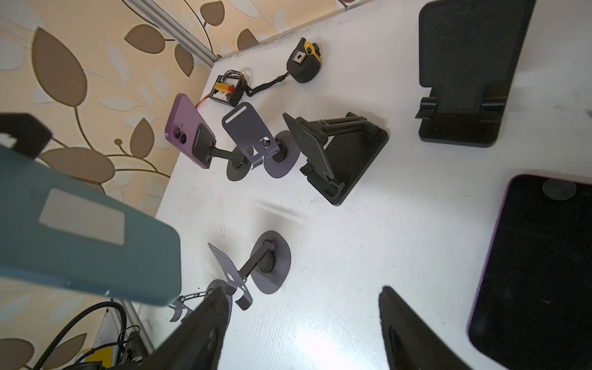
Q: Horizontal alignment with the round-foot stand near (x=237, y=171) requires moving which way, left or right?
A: Left.
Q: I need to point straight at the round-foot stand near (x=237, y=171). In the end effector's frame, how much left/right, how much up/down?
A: Left: 0.13 metres; down: 0.10 metres.
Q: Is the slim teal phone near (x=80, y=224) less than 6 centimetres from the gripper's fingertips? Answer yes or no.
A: No.
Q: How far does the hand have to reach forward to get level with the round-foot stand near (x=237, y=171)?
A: Approx. 0.34 metres.
